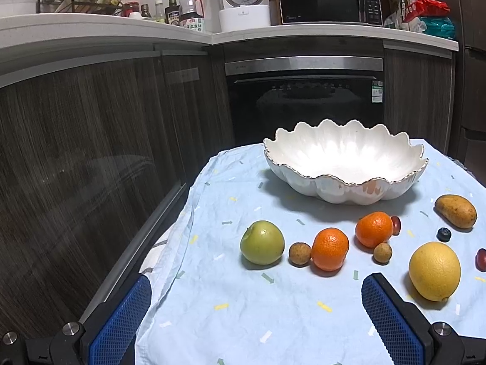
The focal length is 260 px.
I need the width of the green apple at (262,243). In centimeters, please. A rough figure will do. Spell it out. five centimetres
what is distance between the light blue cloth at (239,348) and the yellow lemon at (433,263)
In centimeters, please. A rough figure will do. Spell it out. nineteen centimetres
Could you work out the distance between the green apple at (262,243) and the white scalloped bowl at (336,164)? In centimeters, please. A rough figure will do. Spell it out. thirty centimetres
